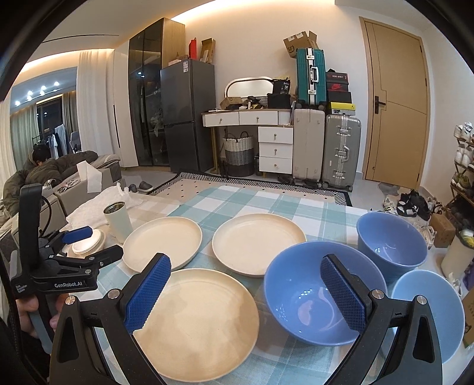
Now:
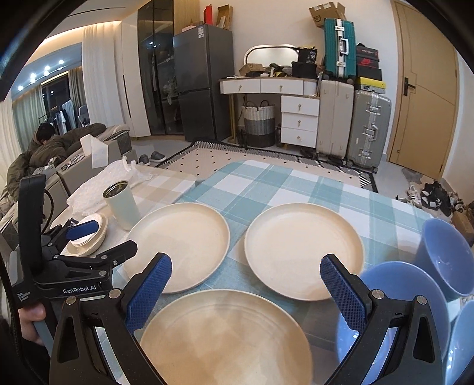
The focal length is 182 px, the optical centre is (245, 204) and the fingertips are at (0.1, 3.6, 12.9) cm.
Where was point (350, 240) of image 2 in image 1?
[297, 238]
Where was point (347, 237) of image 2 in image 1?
[296, 236]
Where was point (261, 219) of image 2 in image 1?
[226, 226]
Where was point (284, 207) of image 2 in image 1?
[245, 217]
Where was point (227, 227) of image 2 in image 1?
[200, 231]
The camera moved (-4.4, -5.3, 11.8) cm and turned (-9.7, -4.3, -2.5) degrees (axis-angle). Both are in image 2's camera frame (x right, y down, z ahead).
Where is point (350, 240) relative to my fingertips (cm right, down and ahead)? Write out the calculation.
Match in image 1: (297, 238)
Lens distortion: too large to triangulate
Depth by eye ≈ 30.3 cm
Right of the camera ≈ 20.2 cm
Down from the camera ≈ 6.8 cm
From the fingertips = (right, down, depth) − fingertips = (20.2, 6.8, 30.3) − (0.1, 3.6, 12.9) = (20.1, 3.2, 17.4) cm
Is that point where the fingertips would close? no
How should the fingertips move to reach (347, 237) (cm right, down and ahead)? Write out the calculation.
Match in image 1: (296, 236)
Lens distortion: too large to triangulate
Depth by eye ≈ 31.0 cm
Right of the camera ≈ 19.9 cm
Down from the camera ≈ 6.4 cm
From the fingertips = (right, down, depth) − fingertips = (19.9, 6.4, 31.0) − (0.1, 3.6, 12.9) = (19.8, 2.8, 18.1) cm
Is that point where the fingertips would close? no
